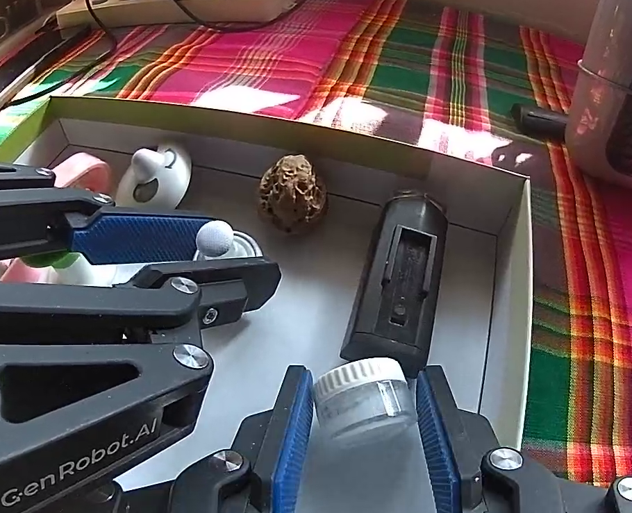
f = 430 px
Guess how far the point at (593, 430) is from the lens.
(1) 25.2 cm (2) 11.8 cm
(2)
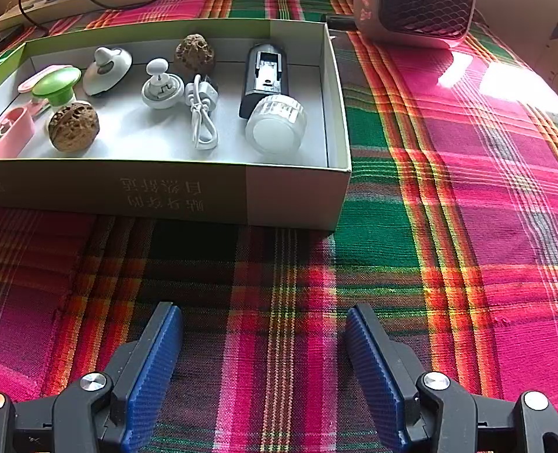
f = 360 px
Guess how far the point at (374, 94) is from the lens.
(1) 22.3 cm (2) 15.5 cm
(1)
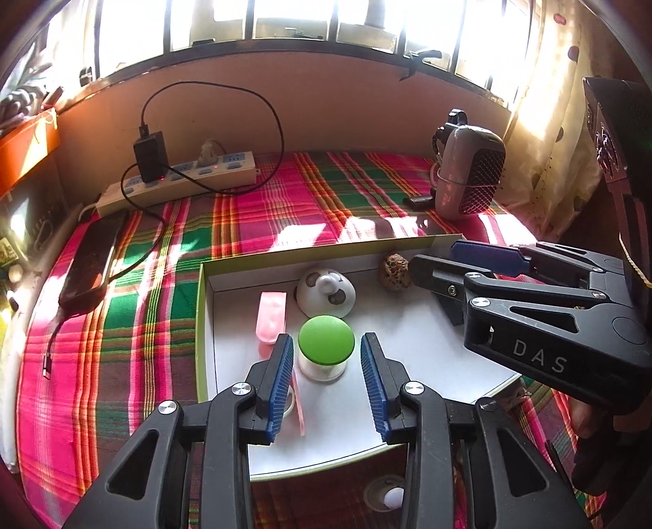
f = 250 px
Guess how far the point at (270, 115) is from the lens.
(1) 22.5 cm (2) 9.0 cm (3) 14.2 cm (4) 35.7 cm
(4)
